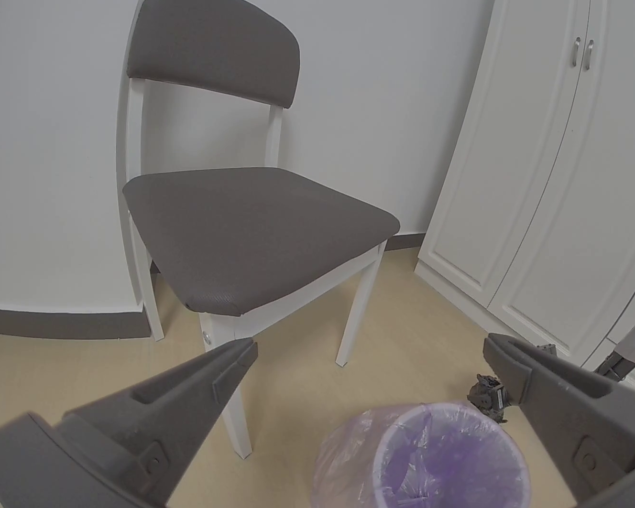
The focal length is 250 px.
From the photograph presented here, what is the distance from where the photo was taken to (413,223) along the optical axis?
1.263 metres

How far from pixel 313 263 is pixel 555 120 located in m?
0.856

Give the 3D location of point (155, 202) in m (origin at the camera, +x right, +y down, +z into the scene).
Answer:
(-0.222, -0.062, 0.306)

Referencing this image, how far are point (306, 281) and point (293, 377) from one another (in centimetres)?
44.9

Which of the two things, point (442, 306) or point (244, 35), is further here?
point (442, 306)

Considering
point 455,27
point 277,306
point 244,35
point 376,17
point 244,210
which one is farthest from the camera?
point 455,27

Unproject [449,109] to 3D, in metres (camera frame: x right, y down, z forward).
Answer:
(0.617, -0.690, 0.943)

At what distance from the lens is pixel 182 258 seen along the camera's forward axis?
224 mm

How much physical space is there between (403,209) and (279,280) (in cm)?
108.1

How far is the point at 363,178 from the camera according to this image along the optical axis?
0.977 m

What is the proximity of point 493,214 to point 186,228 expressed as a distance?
90.3cm

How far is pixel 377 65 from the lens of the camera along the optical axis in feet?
2.371

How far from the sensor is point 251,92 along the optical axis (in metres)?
0.476

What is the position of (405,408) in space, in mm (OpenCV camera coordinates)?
(118, 231, 319)

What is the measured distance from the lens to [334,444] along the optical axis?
31.7cm

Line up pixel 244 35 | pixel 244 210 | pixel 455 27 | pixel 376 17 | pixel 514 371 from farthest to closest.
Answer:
pixel 455 27 → pixel 376 17 → pixel 244 35 → pixel 244 210 → pixel 514 371

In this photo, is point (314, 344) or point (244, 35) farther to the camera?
point (314, 344)

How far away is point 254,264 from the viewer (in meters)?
0.238

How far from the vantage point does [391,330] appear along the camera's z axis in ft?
2.583

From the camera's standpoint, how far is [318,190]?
0.482 m

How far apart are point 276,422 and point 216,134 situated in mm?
767

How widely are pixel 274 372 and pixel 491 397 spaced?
1.687ft

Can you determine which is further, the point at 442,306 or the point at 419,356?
the point at 442,306
